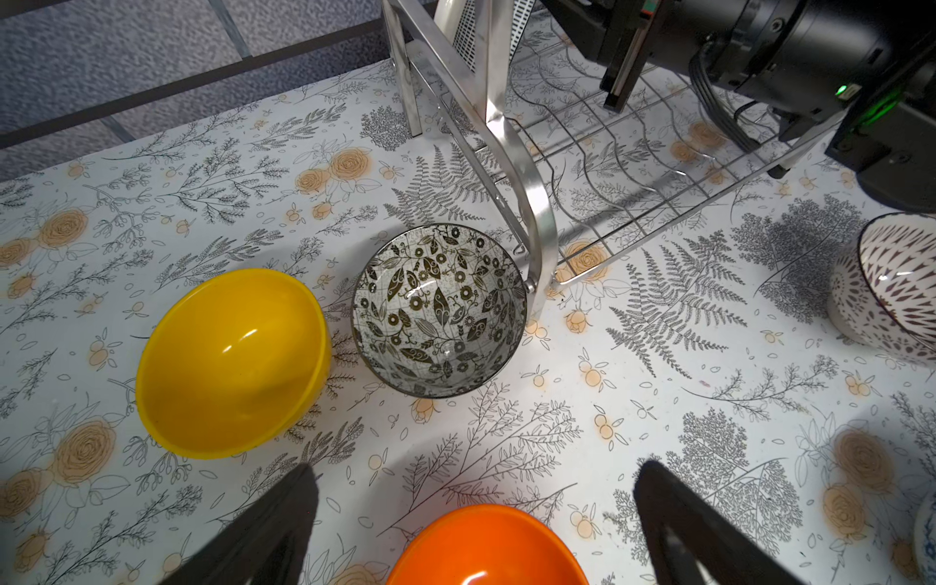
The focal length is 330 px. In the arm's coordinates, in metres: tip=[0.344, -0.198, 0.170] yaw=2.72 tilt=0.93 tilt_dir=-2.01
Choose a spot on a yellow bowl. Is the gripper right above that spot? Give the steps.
Yellow bowl: at (235, 360)
Going straight down, the gripper lands at: (470, 470)
Error right in the image ≈ -0.173 m
Error up in the image ≈ 0.068 m
Image right, in the arm's axes = (cos(yaw), sin(yaw)) = (cos(2.72), sin(2.72)) = (-0.912, 0.409)
Image up, in the arm's axes = (-sin(yaw), cos(yaw)) = (-0.409, -0.912)
Move = error right × image right + error up × image up = -0.173 × (-0.912, 0.409) + 0.068 × (-0.409, -0.912) = (0.130, -0.133) m
Goal = tip + move = (0.344, -0.198) + (0.130, -0.133) = (0.474, -0.331) m
Distance to move = √(0.130² + (-0.133)²) = 0.186 m
Lined up (within 0.02 m)? 0.186 ≥ 0.02, so no
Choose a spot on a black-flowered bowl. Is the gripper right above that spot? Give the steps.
Black-flowered bowl: at (440, 295)
Going straight down, the gripper lands at: (470, 470)
Error right in the image ≈ -0.025 m
Error up in the image ≈ 0.121 m
Image right, in the arm's axes = (cos(yaw), sin(yaw)) = (cos(2.72), sin(2.72)) = (-0.912, 0.409)
Image up, in the arm's axes = (-sin(yaw), cos(yaw)) = (-0.409, -0.912)
Move = error right × image right + error up × image up = -0.025 × (-0.912, 0.409) + 0.121 × (-0.409, -0.912) = (-0.027, -0.121) m
Goal = tip + move = (0.344, -0.198) + (-0.027, -0.121) = (0.317, -0.319) m
Distance to move = √((-0.027)² + (-0.121)²) = 0.124 m
Lined up (within 0.02 m)? 0.124 ≥ 0.02, so no
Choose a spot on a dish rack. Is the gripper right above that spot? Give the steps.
Dish rack: at (606, 175)
Going straight down, the gripper lands at: (470, 470)
Error right in the image ≈ 0.141 m
Error up in the image ≈ 0.254 m
Image right, in the arm's axes = (cos(yaw), sin(yaw)) = (cos(2.72), sin(2.72)) = (-0.912, 0.409)
Image up, in the arm's axes = (-sin(yaw), cos(yaw)) = (-0.409, -0.912)
Move = error right × image right + error up × image up = 0.141 × (-0.912, 0.409) + 0.254 × (-0.409, -0.912) = (-0.232, -0.174) m
Goal = tip + move = (0.344, -0.198) + (-0.232, -0.174) = (0.112, -0.372) m
Distance to move = √((-0.232)² + (-0.174)²) = 0.290 m
Lined up (within 0.02 m)? 0.290 ≥ 0.02, so no
